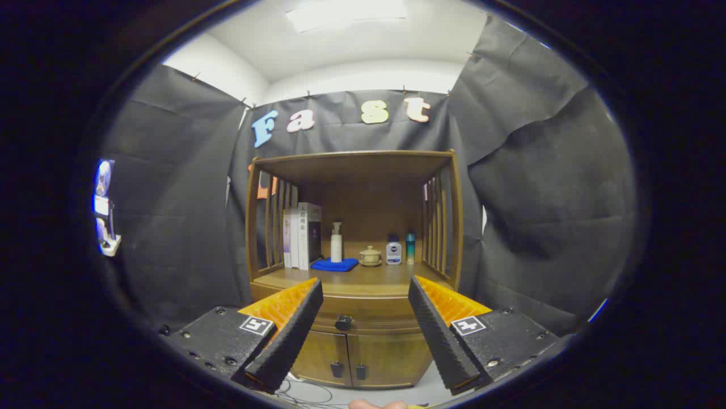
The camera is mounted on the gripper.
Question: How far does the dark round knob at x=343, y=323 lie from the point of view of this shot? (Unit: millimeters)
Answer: It's roughly 320 millimeters from the lens.

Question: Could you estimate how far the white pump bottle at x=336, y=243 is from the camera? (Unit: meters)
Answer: It's roughly 0.699 meters from the lens.

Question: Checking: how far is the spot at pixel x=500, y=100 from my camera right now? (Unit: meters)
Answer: Estimated at 0.561 meters.

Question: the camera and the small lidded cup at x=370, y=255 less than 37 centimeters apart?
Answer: no

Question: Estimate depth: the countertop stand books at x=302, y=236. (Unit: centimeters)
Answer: 59.3 centimeters, roughly.

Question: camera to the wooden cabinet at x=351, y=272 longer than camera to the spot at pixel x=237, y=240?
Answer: no

